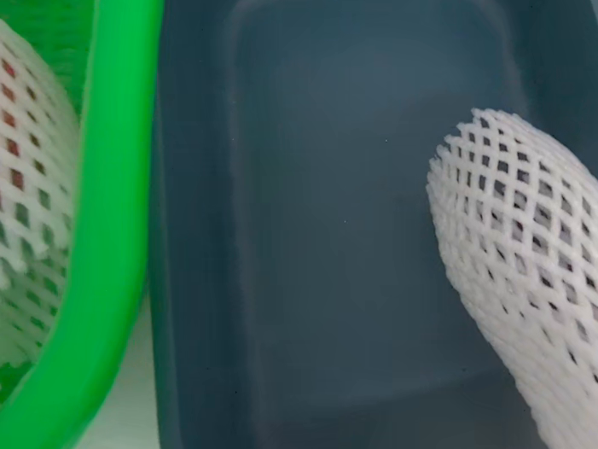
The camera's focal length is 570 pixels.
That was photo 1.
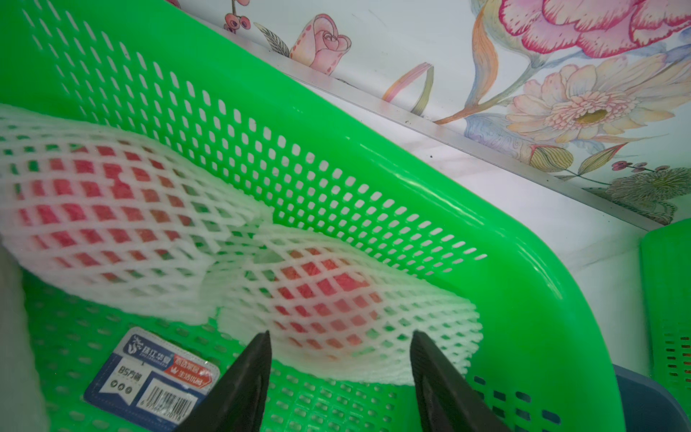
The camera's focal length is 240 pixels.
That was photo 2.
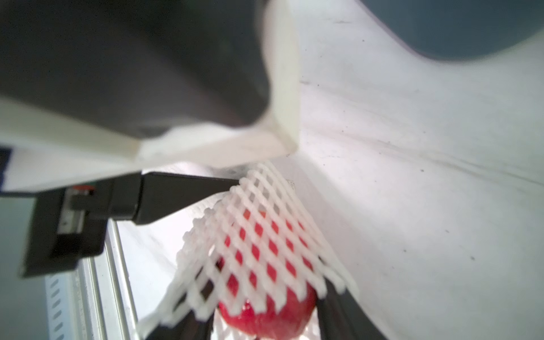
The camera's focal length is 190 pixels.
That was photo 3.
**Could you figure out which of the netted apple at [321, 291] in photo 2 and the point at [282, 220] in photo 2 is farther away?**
The point at [282, 220] in photo 2.

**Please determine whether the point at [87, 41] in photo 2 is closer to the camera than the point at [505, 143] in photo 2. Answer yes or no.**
Yes.

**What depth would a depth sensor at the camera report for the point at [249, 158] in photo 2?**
12.5 centimetres.

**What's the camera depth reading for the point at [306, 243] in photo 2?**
12.1 centimetres.

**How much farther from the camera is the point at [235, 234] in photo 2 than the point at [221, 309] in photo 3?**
3.1 centimetres.

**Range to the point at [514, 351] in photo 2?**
13.1 centimetres.

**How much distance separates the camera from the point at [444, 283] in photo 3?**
10.4 centimetres.

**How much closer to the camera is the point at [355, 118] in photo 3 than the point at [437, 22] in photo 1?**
13.5 centimetres.

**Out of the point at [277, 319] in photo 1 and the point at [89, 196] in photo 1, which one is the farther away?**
The point at [277, 319] in photo 1.

